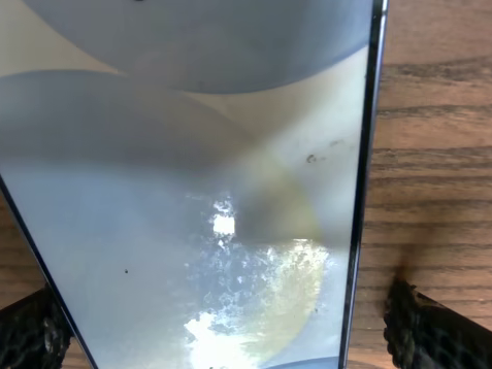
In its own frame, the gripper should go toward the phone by 0.010 metres left and 0.057 metres up.
